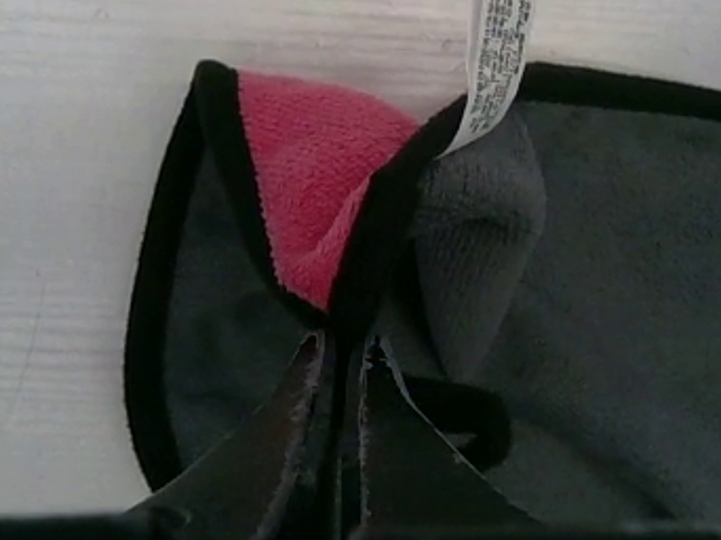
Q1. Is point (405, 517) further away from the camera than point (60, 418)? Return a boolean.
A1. False

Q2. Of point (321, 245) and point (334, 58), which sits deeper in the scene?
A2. Point (334, 58)

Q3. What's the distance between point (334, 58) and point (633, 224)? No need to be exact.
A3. About 11 cm

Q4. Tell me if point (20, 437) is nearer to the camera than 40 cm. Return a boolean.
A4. True

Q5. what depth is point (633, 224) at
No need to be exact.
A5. About 25 cm

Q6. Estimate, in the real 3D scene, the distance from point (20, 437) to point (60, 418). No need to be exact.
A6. About 1 cm

